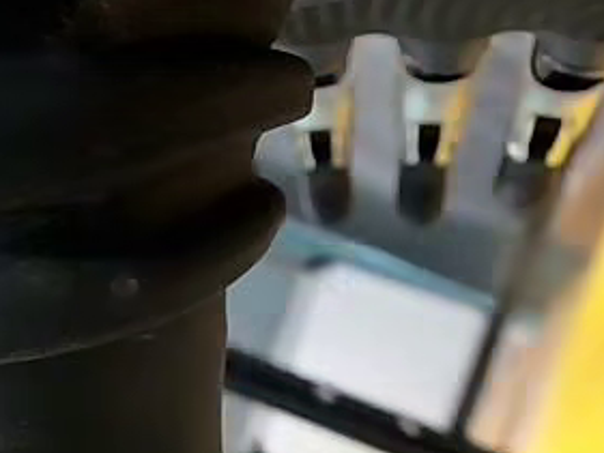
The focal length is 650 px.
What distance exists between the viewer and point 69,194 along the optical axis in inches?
2.06

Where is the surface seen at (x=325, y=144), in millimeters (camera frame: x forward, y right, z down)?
(167, 6, -20)

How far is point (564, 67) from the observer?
123 millimetres

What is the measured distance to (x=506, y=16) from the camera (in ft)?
0.33

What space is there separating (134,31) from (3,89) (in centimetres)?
1.1

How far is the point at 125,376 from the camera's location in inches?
2.54

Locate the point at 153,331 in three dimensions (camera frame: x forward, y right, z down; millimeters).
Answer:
(64, -15, 10)

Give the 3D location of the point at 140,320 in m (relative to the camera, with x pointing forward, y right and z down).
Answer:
(0.058, -0.014, 0.009)

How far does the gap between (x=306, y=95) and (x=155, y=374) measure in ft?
0.11

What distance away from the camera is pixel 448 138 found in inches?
6.51

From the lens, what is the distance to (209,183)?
2.45 inches

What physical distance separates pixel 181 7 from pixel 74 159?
0.049 ft

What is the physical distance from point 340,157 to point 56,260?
0.12 meters

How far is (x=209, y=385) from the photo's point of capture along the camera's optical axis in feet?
0.25

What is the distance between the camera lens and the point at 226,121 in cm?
5.8

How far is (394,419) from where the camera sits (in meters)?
0.49

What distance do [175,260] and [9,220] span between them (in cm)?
1.4
